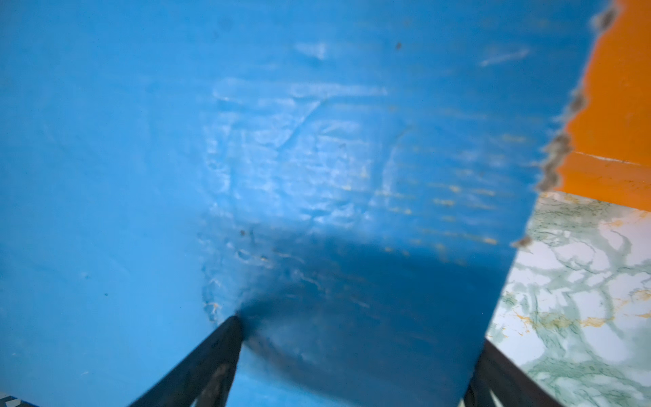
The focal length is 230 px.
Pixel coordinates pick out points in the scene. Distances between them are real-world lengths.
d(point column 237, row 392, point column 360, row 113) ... 4.8 inches
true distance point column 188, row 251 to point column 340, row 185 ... 2.4 inches
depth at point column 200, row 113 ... 2.4 inches
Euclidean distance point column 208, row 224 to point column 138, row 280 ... 1.9 inches
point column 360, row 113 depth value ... 2.1 inches
